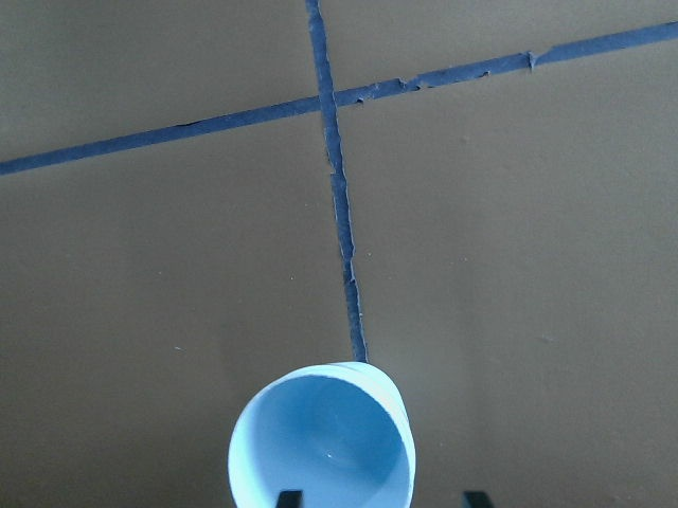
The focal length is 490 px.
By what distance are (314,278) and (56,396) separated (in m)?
0.20

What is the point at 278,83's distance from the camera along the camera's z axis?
0.32 metres

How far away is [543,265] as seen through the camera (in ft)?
0.94

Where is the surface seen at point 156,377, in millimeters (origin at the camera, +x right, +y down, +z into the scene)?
(-122, 83, 326)

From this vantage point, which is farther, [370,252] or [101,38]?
[101,38]

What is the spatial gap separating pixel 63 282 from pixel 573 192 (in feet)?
1.11

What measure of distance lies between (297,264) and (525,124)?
0.534 feet

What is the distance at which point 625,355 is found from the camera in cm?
27.4

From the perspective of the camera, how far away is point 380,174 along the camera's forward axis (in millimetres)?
306

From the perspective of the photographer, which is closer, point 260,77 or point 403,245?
point 403,245

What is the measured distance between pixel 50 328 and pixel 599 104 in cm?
38.5

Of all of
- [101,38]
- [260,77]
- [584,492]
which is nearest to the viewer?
[584,492]

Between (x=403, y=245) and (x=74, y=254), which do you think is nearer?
(x=403, y=245)

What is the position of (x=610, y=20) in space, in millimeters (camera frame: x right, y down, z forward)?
(158, -136, 286)

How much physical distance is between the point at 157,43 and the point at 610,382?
0.36 m

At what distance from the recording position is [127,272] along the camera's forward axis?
33.4 centimetres

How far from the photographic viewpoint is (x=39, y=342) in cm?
34.4

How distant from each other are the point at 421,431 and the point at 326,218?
14.2 centimetres

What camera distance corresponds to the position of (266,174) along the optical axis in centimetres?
32.0

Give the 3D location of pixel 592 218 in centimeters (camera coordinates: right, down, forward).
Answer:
(14.5, -1.9, 28.2)

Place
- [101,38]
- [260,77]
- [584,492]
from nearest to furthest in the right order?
[584,492] < [260,77] < [101,38]

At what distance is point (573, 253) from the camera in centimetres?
28.2

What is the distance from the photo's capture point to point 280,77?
0.32m
